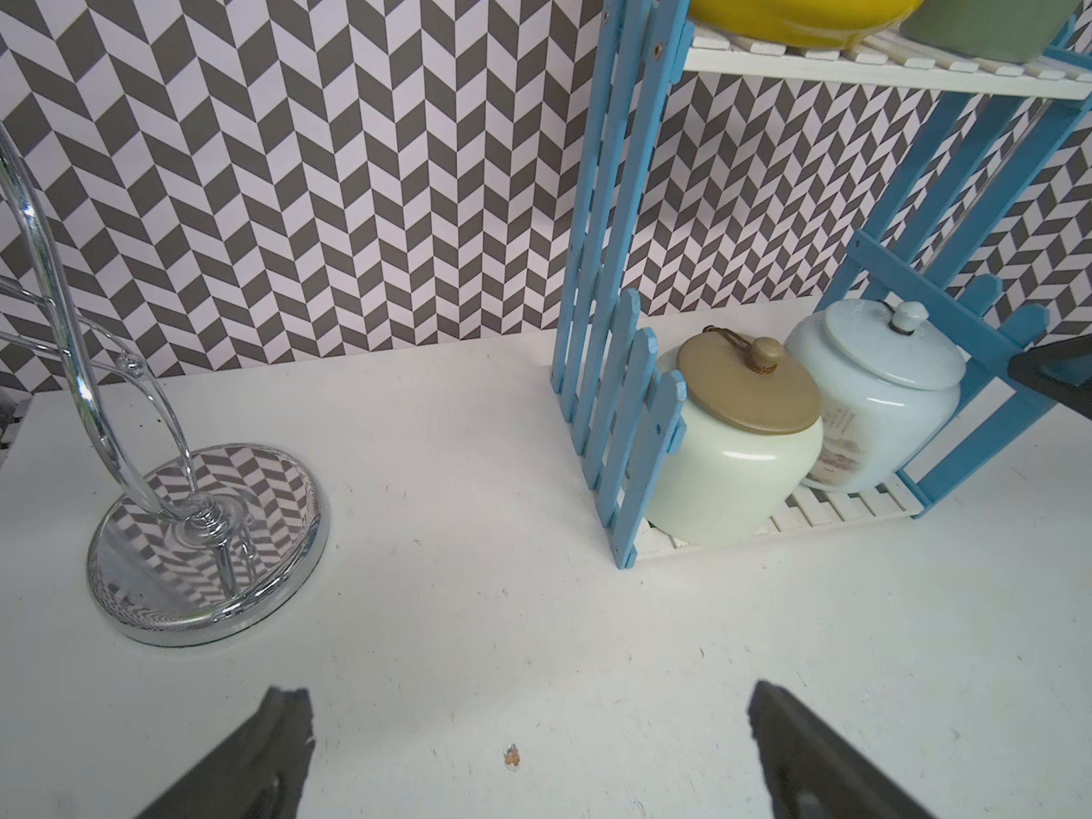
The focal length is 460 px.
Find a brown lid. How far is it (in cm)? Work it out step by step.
Location: (748, 382)
Edges: (678, 368), (819, 396)
Apparent span = √((819 − 678)² + (396 − 368)²) = 144 px
Physical span ≈ 9.4 cm
Depth = focal length × physical span ÷ apparent span = 460 × 9.4 ÷ 144 = 30.0 cm
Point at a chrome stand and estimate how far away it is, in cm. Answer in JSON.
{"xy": [210, 535], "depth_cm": 31.9}
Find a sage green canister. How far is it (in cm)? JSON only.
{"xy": [994, 29], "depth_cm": 26.5}
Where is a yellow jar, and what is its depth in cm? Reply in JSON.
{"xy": [820, 31], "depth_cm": 21.6}
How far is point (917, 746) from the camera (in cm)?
29.5
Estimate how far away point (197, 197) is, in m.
0.360
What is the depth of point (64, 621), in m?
0.298
